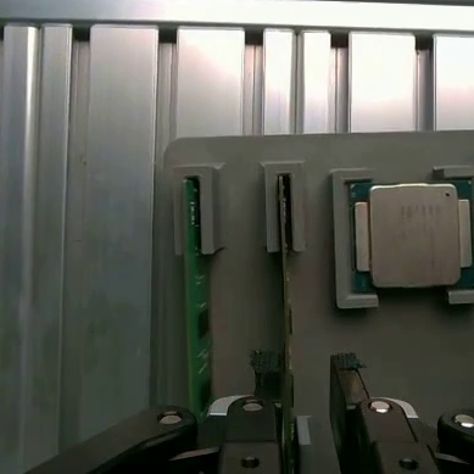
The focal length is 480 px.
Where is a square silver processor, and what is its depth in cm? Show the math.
Pixel: (414, 217)
Edge pixels: (414, 184), (414, 286)
Apparent span = 286 − 184 = 102 px
Actual span ≈ 4.2 cm
Distance from the camera = focal length × actual span ÷ apparent span = 480 × 4.2 ÷ 102 = 19.8 cm
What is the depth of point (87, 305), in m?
0.217
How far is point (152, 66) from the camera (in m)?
0.223
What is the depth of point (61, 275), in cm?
21.9
